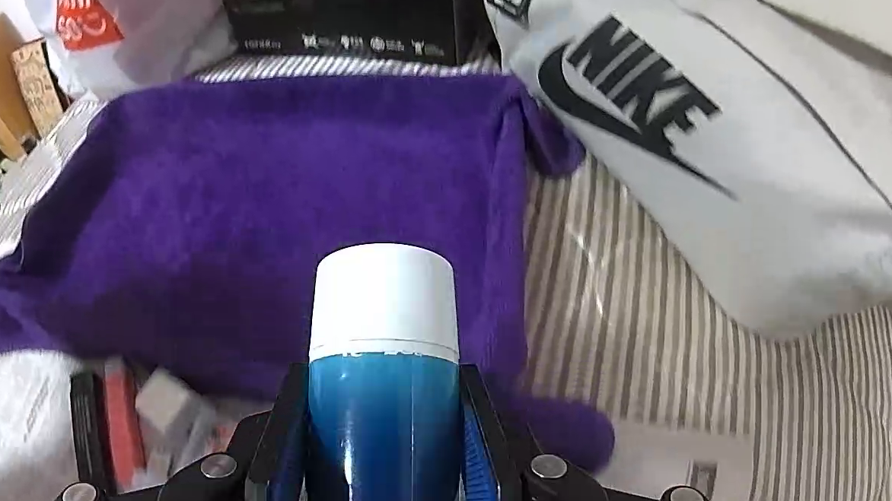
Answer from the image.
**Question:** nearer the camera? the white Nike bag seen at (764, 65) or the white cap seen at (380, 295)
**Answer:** When the white Nike bag seen at (764, 65) and the white cap seen at (380, 295) are compared by distance to the camera, the closer is the white cap.

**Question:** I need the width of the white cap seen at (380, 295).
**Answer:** The width across the white cap seen at (380, 295) works out to 1.3 inches.

